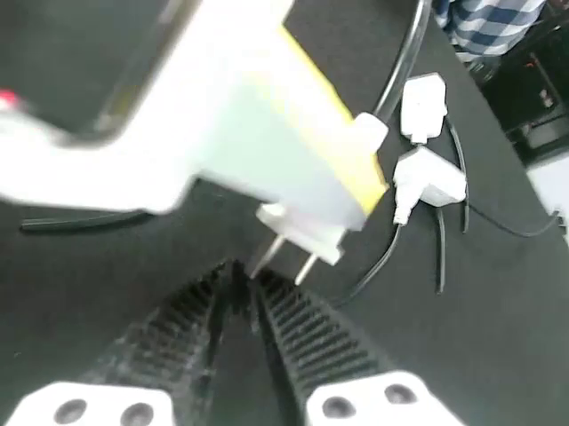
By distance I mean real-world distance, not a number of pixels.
the spot at pixel (252, 370) → the spot at pixel (389, 220) length: 15 centimeters
the spot at pixel (553, 93) range from camera: 126 centimeters
depth reading for the spot at pixel (389, 220): 30 centimeters
lens-to-spot at pixel (252, 370) distance: 22 centimeters
